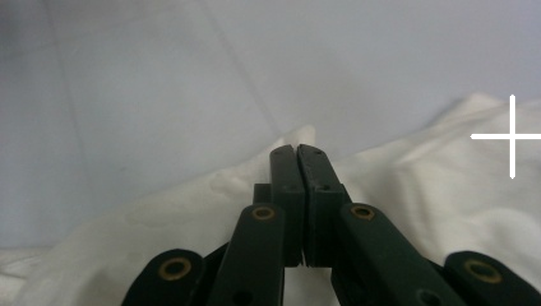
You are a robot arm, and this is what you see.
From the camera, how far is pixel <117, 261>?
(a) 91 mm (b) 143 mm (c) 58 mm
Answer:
a
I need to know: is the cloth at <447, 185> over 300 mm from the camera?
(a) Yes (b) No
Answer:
b
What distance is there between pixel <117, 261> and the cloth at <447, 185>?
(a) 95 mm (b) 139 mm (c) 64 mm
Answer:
b
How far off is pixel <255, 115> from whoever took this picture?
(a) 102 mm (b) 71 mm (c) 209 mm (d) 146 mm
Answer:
d
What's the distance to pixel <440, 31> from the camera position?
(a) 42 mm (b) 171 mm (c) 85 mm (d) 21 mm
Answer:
b
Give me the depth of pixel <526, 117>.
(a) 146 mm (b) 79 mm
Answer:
a
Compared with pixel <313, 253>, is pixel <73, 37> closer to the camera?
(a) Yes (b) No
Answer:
b
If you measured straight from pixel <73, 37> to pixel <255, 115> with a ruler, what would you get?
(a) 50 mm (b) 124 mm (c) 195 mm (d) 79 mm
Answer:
b
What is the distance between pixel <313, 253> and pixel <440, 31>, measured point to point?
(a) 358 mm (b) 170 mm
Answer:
b
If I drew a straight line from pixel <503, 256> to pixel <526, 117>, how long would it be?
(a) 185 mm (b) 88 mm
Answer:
b
